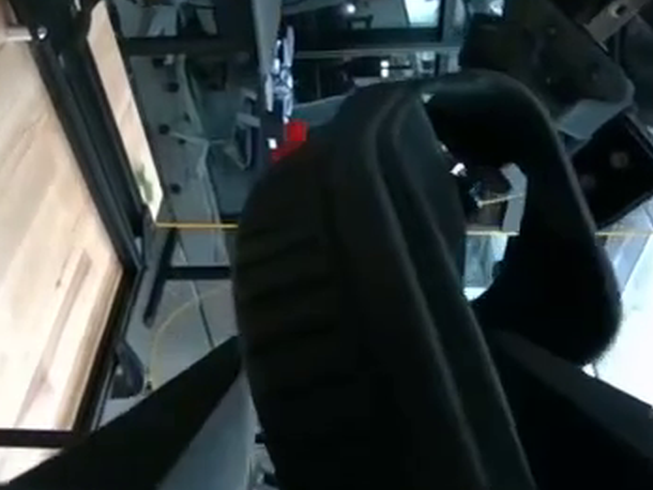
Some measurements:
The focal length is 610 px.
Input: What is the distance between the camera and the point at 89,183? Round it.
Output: 63 centimeters
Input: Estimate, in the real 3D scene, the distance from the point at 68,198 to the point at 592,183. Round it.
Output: 48 centimeters
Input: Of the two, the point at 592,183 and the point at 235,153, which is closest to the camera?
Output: the point at 592,183
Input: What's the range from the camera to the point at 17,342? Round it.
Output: 49 centimeters
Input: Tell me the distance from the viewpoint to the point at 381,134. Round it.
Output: 10 centimeters
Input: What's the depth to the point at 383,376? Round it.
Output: 9 centimeters
